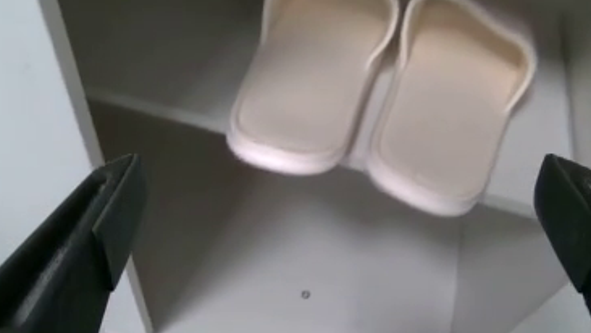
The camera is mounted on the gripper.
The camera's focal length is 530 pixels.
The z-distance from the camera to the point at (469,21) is 332 mm.
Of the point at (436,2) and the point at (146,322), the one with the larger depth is the point at (146,322).
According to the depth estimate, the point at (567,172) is 113 mm from the camera.
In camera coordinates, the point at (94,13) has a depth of 384 mm.
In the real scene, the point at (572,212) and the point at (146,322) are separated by 378 mm, point to point.
